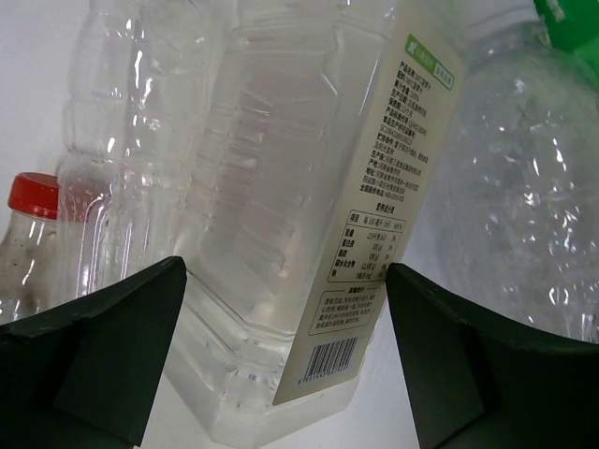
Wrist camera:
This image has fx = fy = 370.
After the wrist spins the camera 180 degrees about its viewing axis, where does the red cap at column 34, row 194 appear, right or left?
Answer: Right
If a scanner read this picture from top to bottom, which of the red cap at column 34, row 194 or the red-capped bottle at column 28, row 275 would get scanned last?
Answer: The red-capped bottle
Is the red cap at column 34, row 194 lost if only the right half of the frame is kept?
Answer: Yes
